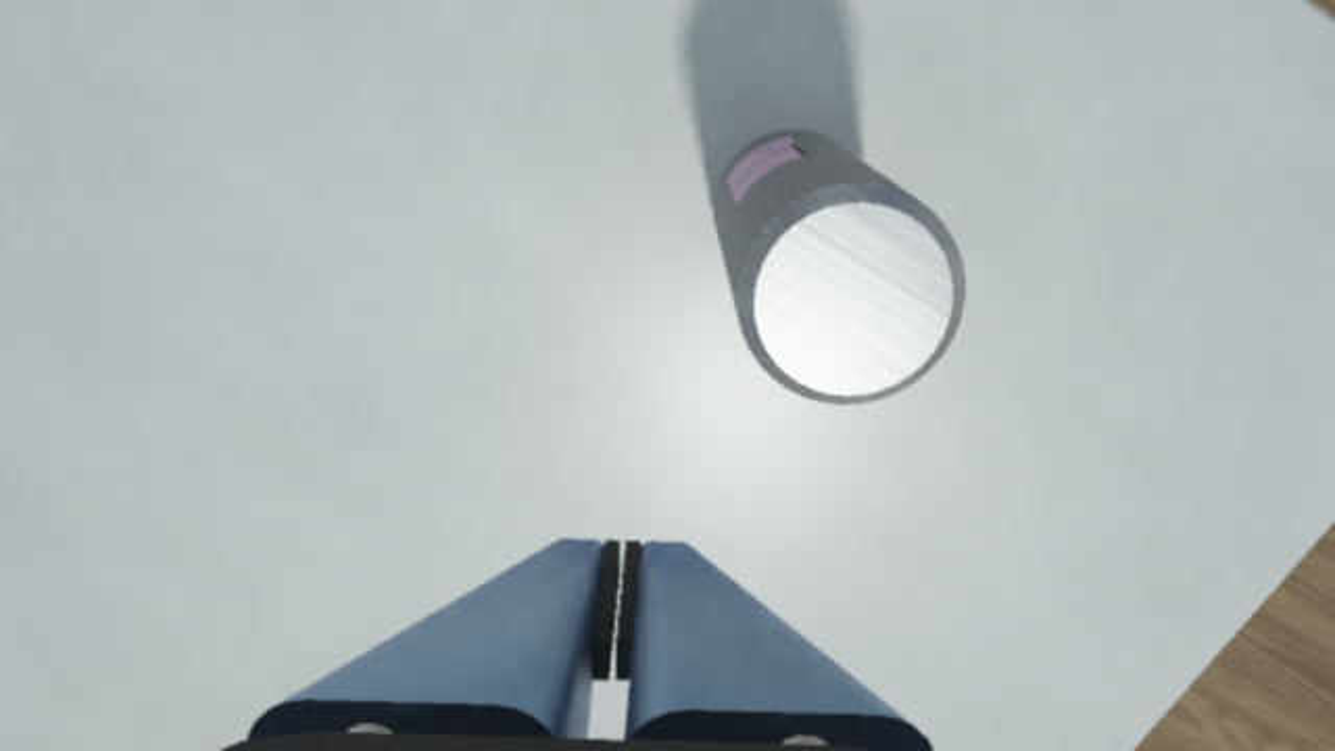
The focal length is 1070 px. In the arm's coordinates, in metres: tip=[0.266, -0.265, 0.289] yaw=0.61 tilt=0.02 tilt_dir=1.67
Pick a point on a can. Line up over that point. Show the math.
Can: at (835, 270)
Where the gripper would land: (648, 236)
Error right in the image ≈ 0.044 m
Error up in the image ≈ 0.019 m (as if seen from straight overhead; perspective puts the point's pixel below the landing spot)
Image right, in the arm's axes = (cos(yaw), sin(yaw)) = (cos(0.61), sin(0.61)) = (0.820, 0.573)
Image up, in the arm's axes = (-sin(yaw), cos(yaw)) = (-0.573, 0.820)
Move = error right × image right + error up × image up = 0.044 × (0.820, 0.573) + 0.019 × (-0.573, 0.820) = (0.025, 0.041) m
Goal = tip + move = (0.266, -0.265) + (0.025, 0.041) = (0.291, -0.224) m
Distance to move = √(0.025² + 0.041²) = 0.048 m
Lined up to begin with (within 0.02 m)? 0.048 ≥ 0.02, so no
